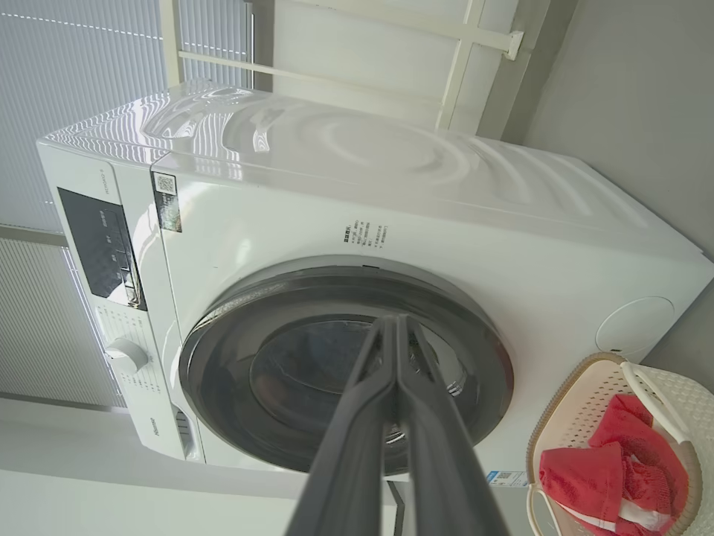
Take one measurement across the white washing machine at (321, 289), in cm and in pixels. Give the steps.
Physical size ≈ 75.7 cm
Edge pixels: (72, 254), (659, 338)
Size in the image = √((659 - 72)² + (338 - 254)²) = 593 px
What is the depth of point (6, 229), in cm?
127.5
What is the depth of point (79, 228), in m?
0.428
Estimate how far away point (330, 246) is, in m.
0.423
